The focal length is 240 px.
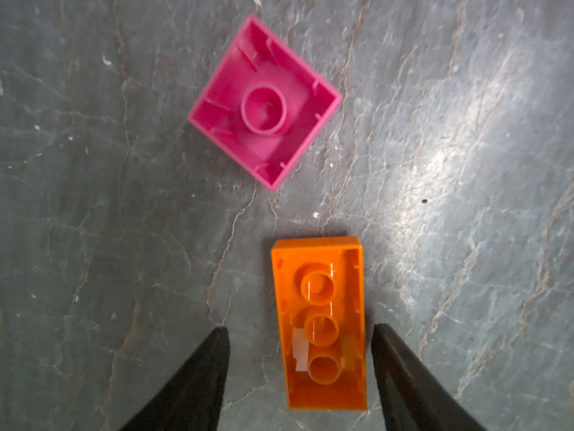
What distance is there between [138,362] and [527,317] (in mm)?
171

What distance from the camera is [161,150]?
0.097m

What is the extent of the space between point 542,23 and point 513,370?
0.398 feet

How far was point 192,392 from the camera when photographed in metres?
0.077

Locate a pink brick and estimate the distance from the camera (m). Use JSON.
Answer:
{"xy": [264, 103], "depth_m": 0.076}

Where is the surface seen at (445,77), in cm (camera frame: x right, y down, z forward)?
(5.4, -4.4, 7.7)

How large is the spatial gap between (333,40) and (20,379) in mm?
209

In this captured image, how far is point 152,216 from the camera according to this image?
0.340ft

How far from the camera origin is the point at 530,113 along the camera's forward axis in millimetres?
76

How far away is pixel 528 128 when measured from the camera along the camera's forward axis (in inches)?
3.03

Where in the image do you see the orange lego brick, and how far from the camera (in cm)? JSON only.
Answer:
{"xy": [319, 324], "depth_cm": 9.4}

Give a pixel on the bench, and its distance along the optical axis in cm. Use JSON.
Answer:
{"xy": [479, 186], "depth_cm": 8.3}

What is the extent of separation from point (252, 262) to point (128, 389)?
9.2 cm

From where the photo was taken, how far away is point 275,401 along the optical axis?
11.6 centimetres

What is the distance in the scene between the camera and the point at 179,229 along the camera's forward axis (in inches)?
4.07

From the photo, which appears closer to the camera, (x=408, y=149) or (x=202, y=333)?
(x=408, y=149)

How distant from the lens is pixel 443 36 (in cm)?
7.5

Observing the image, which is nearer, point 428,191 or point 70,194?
point 428,191

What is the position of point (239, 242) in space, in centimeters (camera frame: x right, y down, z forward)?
(-1.9, 1.0, 10.1)
